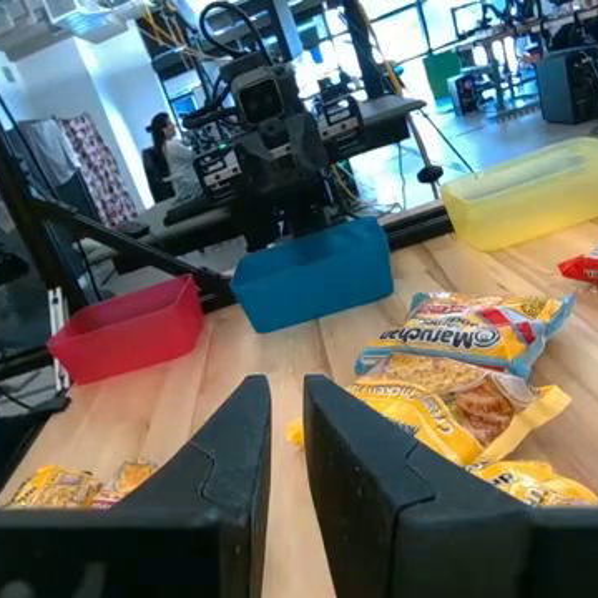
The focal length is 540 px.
The yellow packet at (467, 407) is at a depth of 0.320m.
The physical length of the blue tray at (301, 281) comes to roughly 0.173m.
The estimated depth of the red tray at (135, 331) from the camera is 0.652m.
